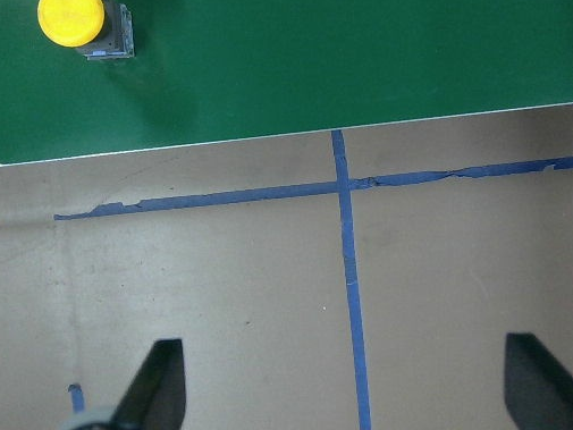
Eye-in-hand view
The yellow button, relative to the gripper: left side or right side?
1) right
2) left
2
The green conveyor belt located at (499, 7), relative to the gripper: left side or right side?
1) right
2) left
1
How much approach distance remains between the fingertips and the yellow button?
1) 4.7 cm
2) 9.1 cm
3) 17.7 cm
3
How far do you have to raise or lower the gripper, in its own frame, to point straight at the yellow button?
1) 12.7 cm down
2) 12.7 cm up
2
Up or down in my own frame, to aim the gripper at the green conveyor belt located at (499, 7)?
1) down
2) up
2
